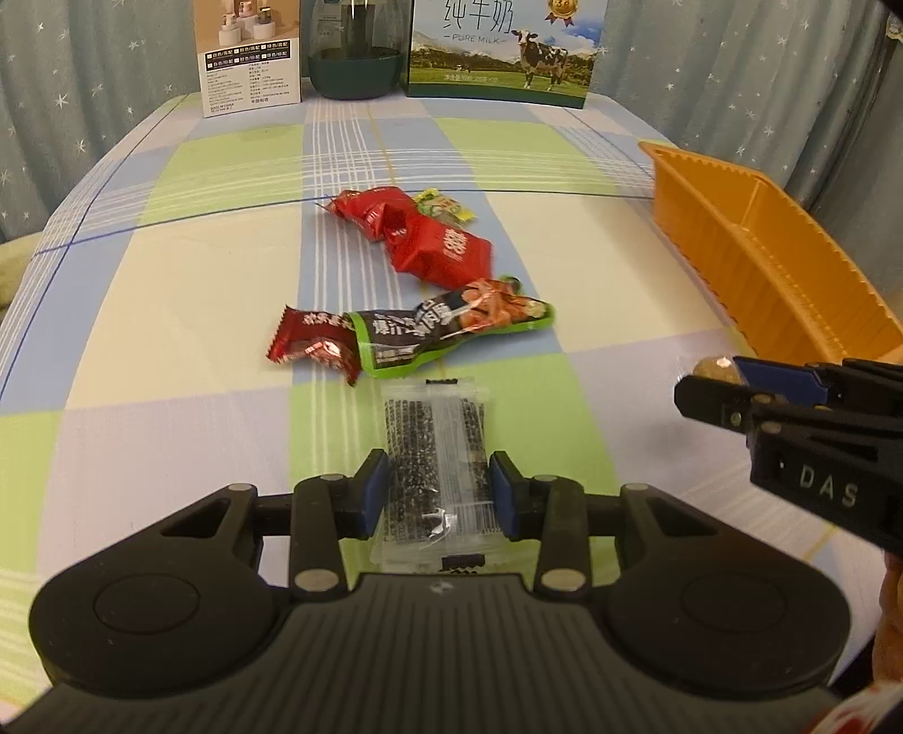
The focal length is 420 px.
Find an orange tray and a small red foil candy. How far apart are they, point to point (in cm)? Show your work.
Orange tray: at (750, 261), depth: about 22.4 cm
Small red foil candy: at (434, 250), depth: about 23.1 cm
Gap across the image: about 21.5 cm
Depth gap = 23.1 - 22.4 = 0.7 cm
Total distance = sqrt(gap across the image^2 + depth gap^2) = sqrt(21.5^2 + 0.7^2) = 21.5 cm
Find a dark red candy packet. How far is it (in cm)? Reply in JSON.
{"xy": [362, 207], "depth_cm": 25.6}
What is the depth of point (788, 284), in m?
0.322
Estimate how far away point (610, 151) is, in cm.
44.0
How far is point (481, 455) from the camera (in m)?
0.151
